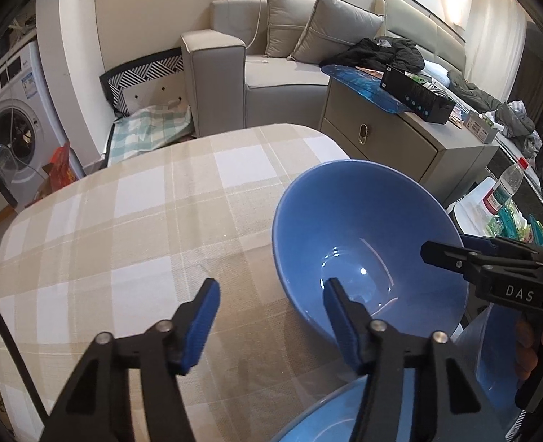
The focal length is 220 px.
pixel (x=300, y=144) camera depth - 13.1 in
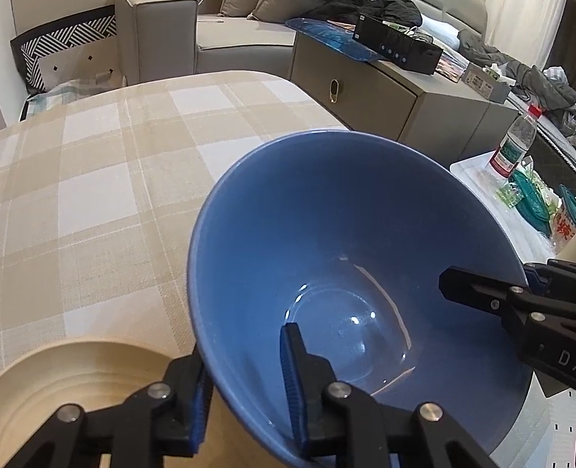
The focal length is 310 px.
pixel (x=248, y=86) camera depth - 16.4 in
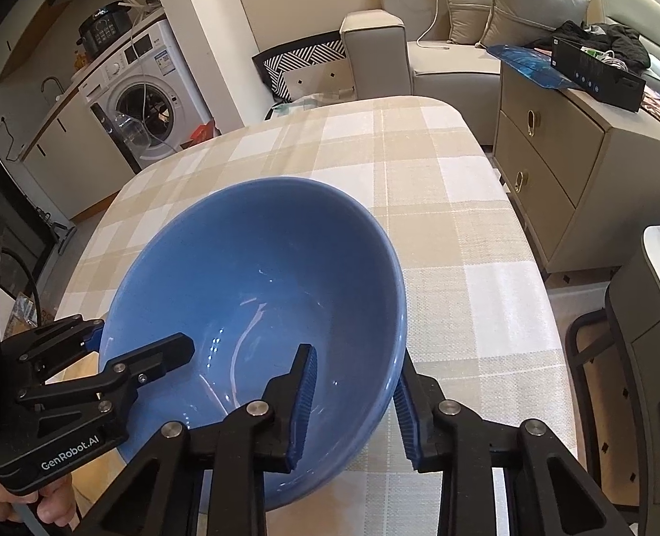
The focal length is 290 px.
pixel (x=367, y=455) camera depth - 6.0 in
